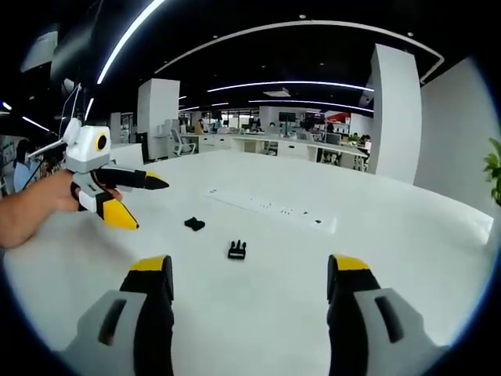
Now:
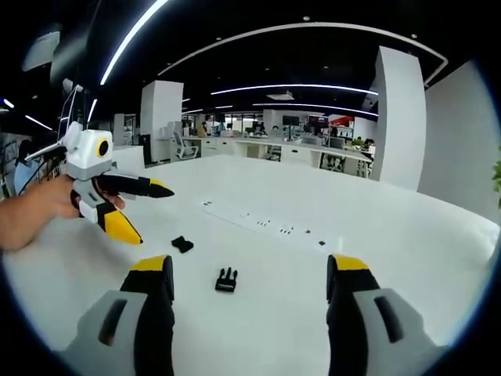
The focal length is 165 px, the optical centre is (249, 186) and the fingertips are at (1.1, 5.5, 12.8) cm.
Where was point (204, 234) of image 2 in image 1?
[213, 216]
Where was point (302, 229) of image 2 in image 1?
[300, 211]
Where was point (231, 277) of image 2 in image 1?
[241, 247]
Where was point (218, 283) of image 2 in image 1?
[229, 253]
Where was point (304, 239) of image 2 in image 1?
[303, 219]
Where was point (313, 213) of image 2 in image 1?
[311, 199]
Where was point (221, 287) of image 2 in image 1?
[232, 255]
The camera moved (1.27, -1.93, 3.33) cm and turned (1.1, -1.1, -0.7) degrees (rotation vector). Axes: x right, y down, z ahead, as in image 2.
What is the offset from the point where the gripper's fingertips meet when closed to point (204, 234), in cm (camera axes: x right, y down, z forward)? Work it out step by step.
Match in image 1: (213, 216)
Lens distortion: too large to triangulate
Estimated depth ≈ 23.9 cm
Right of the camera ≈ -6.9 cm
Down from the camera ≈ 7.4 cm
Offset = (right, down, depth) − fingertips = (-6.9, 7.4, 23.9) − (1.1, 5.5, 12.8) = (-8.0, 1.9, 11.1) cm
Between the fingers? no
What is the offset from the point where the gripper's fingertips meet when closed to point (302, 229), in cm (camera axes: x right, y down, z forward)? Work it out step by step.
Match in image 1: (300, 211)
Lens distortion: too large to triangulate
Estimated depth ≈ 25.9 cm
Right of the camera ≈ 8.8 cm
Down from the camera ≈ 7.3 cm
Offset = (right, down, depth) − fingertips = (8.8, 7.3, 25.9) − (1.1, 5.5, 12.8) = (7.7, 1.8, 13.1) cm
Between the fingers? no
